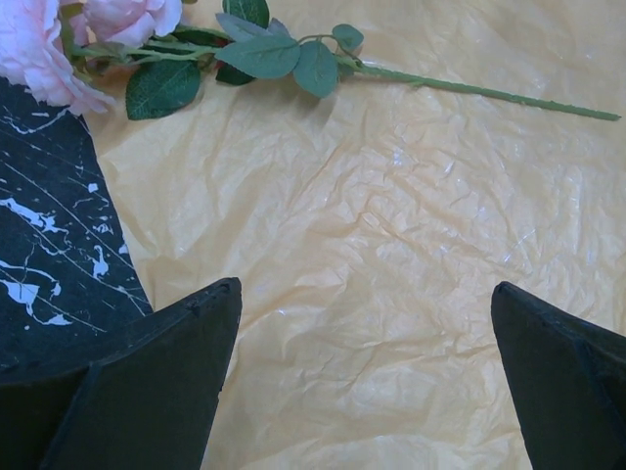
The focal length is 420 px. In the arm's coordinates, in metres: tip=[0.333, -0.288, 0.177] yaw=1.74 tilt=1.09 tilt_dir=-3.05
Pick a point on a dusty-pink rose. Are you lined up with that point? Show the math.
Dusty-pink rose: pixel (123, 22)
Spot straight below the gripper: (335, 307)
Gap right in the picture ≈ -0.140 m
Gap up in the picture ≈ 0.173 m
Picture right, in the arm's axes = (cos(yaw), sin(yaw)) = (cos(1.74), sin(1.74)) = (-0.168, 0.986)
Picture up, in the arm's axes = (-sin(yaw), cos(yaw)) = (-0.986, -0.168)
Move = gap right * picture right + gap up * picture up = -0.140 * (-0.168, 0.986) + 0.173 * (-0.986, -0.168) = (-0.147, -0.167) m
Goal = tip + move = (0.333, -0.288) + (-0.147, -0.167) = (0.186, -0.455) m
Distance to move = sqrt((-0.147)^2 + (-0.167)^2) = 0.222 m
Lined up (within 0.02 m)? 0.222 >= 0.02, so no
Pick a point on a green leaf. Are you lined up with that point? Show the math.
Green leaf: pixel (163, 85)
Spot straight below the gripper: (335, 307)
Gap right in the picture ≈ -0.125 m
Gap up in the picture ≈ 0.152 m
Picture right, in the arm's axes = (cos(yaw), sin(yaw)) = (cos(1.74), sin(1.74)) = (-0.168, 0.986)
Picture up, in the arm's axes = (-sin(yaw), cos(yaw)) = (-0.986, -0.168)
Move = gap right * picture right + gap up * picture up = -0.125 * (-0.168, 0.986) + 0.152 * (-0.986, -0.168) = (-0.129, -0.149) m
Goal = tip + move = (0.333, -0.288) + (-0.129, -0.149) = (0.204, -0.437) m
Distance to move = sqrt((-0.129)^2 + (-0.149)^2) = 0.197 m
Lined up (within 0.02 m)? 0.197 >= 0.02, so no
